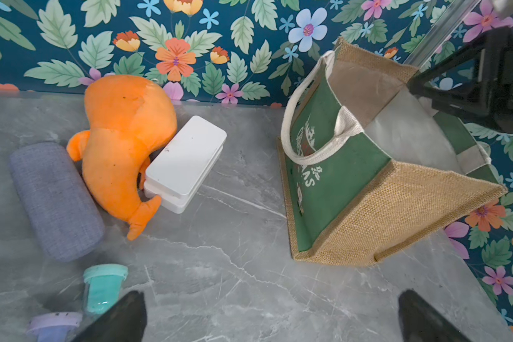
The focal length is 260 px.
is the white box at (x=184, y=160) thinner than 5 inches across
yes
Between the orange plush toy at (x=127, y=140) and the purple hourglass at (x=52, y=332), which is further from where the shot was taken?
Comparing the orange plush toy at (x=127, y=140) and the purple hourglass at (x=52, y=332), the more distant object is the orange plush toy.
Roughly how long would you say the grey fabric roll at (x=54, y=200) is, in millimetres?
Measured along its longest side, the grey fabric roll at (x=54, y=200) is about 155 millimetres.
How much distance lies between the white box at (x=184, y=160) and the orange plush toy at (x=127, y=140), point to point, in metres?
The 3D distance between the white box at (x=184, y=160) and the orange plush toy at (x=127, y=140) comes to 0.078 metres.
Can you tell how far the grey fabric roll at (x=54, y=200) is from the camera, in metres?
Measured from the camera, the grey fabric roll at (x=54, y=200) is 0.300 metres away.
